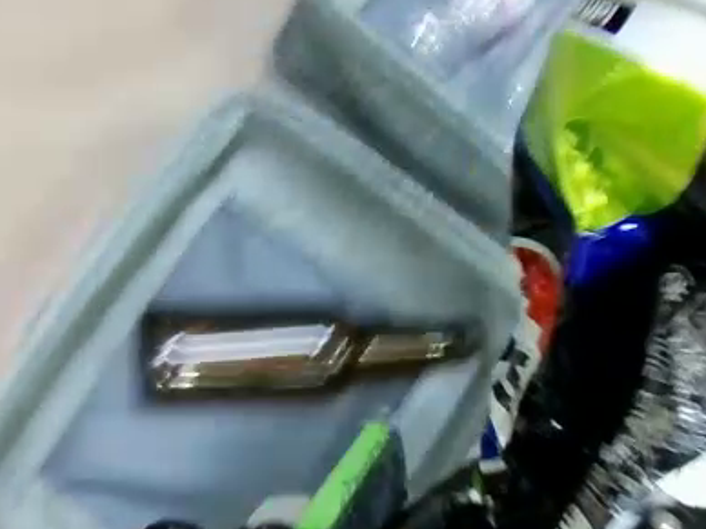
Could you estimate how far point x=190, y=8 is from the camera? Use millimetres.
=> 422 mm
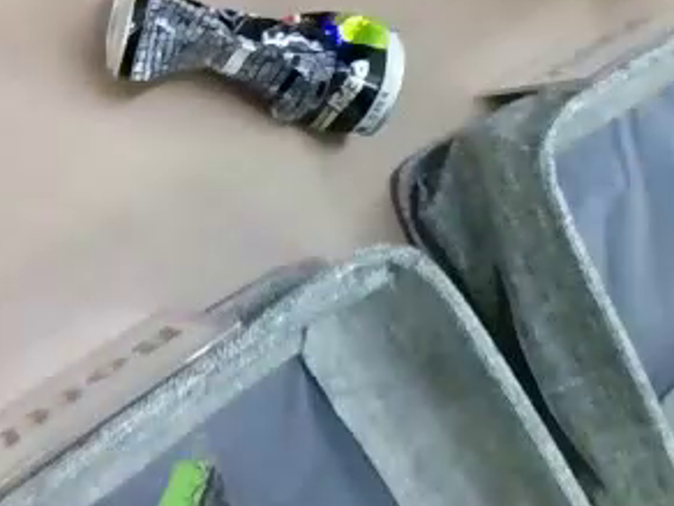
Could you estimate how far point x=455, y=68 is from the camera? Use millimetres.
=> 450 mm
